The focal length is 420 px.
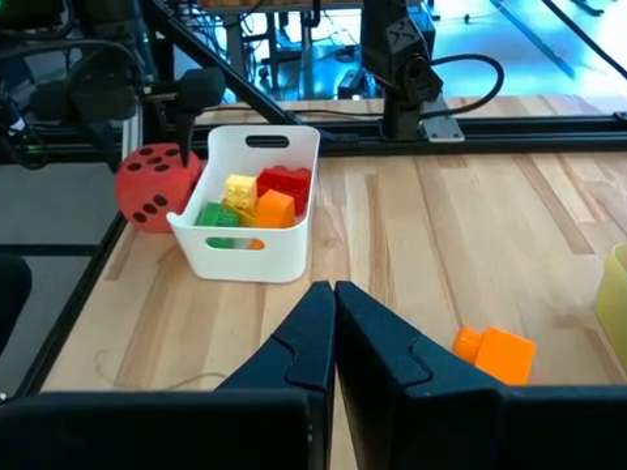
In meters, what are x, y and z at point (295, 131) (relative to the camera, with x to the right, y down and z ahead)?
(-0.023, -0.132, 0.538)

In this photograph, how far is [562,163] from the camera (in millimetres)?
589

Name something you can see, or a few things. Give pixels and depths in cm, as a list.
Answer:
- white tray (243, 255): 41.1 cm
- red die (152, 183): 46.2 cm

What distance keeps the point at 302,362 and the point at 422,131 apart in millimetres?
601

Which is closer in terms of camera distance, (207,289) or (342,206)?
(207,289)

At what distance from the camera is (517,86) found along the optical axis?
8.832 feet

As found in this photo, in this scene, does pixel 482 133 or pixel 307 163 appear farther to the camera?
pixel 482 133

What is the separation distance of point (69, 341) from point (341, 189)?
1.159 ft

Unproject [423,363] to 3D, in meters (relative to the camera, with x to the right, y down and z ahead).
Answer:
(0.017, 0.020, 0.066)

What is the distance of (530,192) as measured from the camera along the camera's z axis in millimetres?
544

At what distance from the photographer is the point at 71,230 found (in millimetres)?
1801

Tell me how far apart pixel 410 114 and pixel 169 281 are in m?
0.38

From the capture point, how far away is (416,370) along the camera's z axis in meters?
0.06

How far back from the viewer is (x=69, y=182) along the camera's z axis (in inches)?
82.00

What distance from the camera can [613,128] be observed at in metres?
0.63

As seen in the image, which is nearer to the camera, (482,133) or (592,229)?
(592,229)

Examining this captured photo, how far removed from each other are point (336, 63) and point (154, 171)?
8.208 ft

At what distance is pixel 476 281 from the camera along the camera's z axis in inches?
17.26
